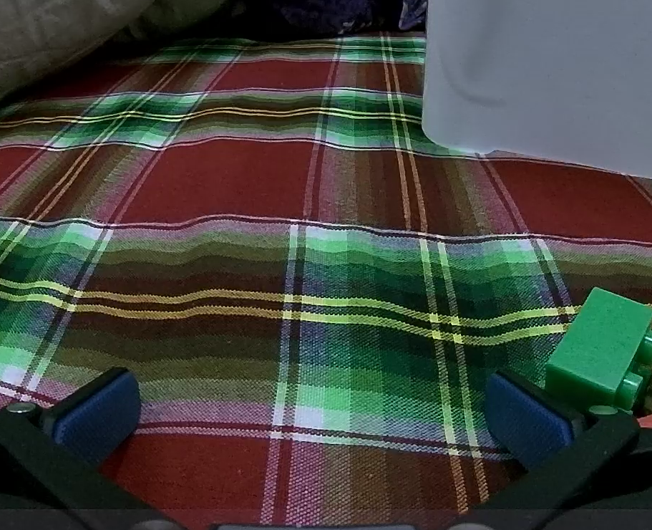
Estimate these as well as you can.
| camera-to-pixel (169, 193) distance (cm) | 22.9 |
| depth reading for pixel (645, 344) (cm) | 11.9 |
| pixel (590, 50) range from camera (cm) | 21.6 |
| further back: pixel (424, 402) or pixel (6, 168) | pixel (6, 168) |
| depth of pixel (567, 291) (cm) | 17.4 |
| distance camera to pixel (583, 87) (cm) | 22.9 |
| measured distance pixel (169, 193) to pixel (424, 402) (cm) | 14.8 |
